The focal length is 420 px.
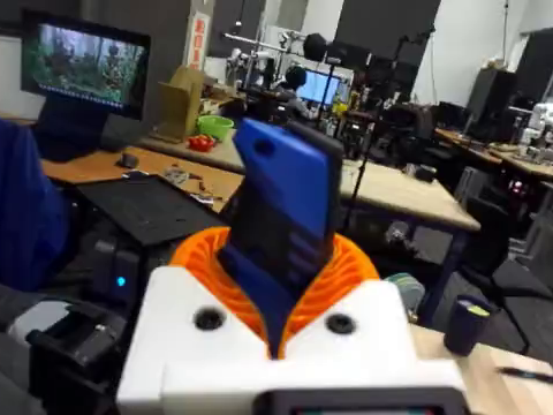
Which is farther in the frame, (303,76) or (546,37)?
(546,37)

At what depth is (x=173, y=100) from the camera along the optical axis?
2.397 meters

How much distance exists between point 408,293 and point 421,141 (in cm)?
466.6

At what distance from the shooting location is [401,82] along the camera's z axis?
18.039ft

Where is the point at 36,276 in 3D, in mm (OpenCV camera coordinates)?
(-850, 243, 1469)

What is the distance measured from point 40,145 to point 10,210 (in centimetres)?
54.5

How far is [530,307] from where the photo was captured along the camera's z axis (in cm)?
298.9

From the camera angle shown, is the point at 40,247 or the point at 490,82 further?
the point at 490,82

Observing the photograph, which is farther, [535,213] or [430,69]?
[430,69]

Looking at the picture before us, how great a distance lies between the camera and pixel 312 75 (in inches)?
174.39

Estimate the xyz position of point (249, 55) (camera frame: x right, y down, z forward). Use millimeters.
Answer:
(-321, -1791, 4944)

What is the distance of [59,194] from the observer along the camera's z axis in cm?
148.4

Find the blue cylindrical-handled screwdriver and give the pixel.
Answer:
(282, 219)

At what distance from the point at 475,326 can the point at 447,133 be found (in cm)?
546.0

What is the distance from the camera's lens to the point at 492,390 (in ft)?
2.622

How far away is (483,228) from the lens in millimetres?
2269

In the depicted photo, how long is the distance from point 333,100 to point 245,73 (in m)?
1.155

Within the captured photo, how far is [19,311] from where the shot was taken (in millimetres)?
368
